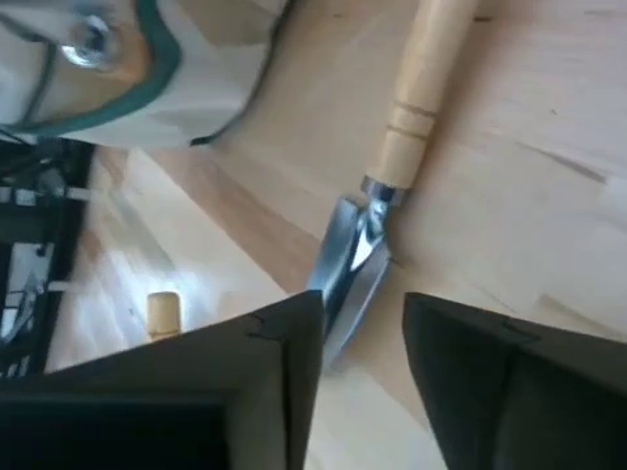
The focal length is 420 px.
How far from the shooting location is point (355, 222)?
0.472 ft

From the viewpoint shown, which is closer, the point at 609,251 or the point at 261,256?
the point at 609,251

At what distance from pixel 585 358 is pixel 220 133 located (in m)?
0.22

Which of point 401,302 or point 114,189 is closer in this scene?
point 401,302

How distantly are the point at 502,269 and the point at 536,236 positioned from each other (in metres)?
0.01

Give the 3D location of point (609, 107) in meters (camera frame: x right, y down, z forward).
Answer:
(0.071, -0.031, 0.099)

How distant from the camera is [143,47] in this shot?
13.7cm

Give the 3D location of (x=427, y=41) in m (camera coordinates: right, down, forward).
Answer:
(0.032, -0.055, 0.119)

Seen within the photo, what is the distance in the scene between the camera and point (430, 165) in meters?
0.14

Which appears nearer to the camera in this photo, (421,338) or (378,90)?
(421,338)

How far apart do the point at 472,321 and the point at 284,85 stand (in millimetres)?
158

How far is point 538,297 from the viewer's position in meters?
0.11

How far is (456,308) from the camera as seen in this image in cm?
8.0

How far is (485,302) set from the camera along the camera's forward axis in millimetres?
118

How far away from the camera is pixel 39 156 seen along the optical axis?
0.45 m

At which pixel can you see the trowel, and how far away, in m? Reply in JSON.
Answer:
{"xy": [355, 266], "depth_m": 0.142}

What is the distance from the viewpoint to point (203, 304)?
238 millimetres

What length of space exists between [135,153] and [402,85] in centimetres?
27.3
